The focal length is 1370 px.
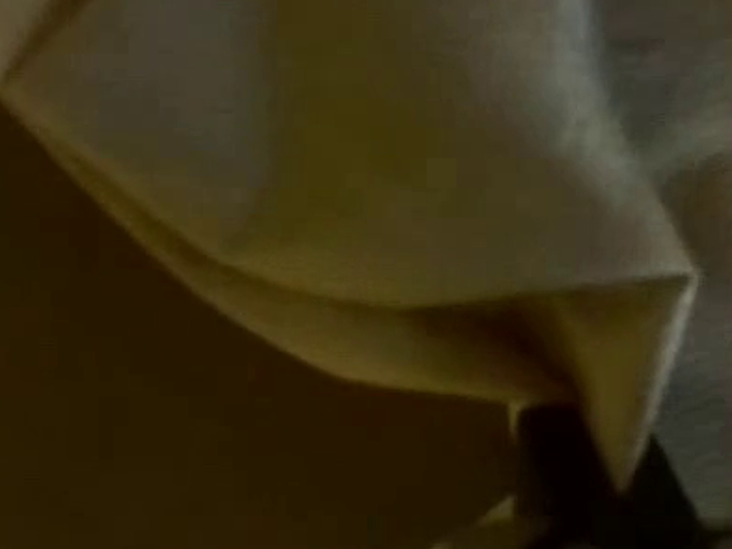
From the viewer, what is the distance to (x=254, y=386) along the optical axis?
0.217 meters

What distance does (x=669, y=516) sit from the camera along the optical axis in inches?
5.48

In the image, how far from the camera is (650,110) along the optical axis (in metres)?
0.145

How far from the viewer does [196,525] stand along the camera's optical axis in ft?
0.810

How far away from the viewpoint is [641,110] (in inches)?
5.69

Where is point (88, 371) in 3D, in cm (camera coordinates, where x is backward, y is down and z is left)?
(-23.4, 1.7, 4.8)

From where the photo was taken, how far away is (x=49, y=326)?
9.19 inches

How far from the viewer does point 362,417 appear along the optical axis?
21.0cm

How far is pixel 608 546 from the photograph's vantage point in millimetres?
131

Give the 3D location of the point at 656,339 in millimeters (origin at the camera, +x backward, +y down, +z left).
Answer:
(-147, 7, -31)

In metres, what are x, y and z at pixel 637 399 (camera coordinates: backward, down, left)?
(-0.149, 0.014, -0.030)

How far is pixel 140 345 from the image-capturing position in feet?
0.734
